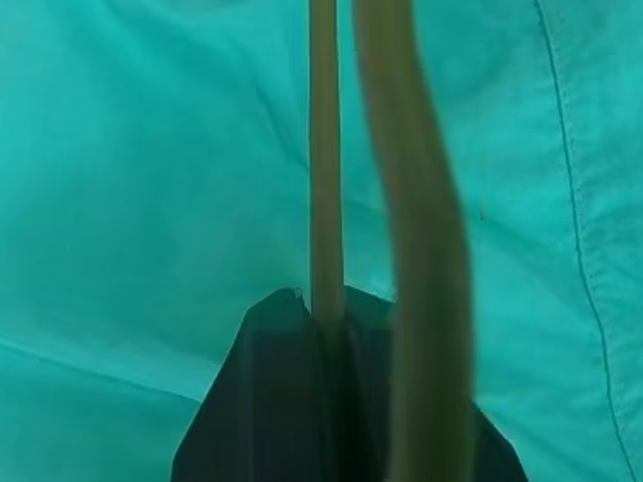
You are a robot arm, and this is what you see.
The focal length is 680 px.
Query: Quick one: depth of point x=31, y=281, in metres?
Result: approx. 0.156 m
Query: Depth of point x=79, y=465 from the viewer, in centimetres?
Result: approx. 14.2 cm
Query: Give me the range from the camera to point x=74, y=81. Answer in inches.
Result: approx. 6.7 in
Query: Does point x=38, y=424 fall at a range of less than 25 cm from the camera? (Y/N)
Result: Y
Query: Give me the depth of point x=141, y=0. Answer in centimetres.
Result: approx. 16.9 cm
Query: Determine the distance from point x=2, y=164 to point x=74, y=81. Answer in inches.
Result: approx. 1.1 in
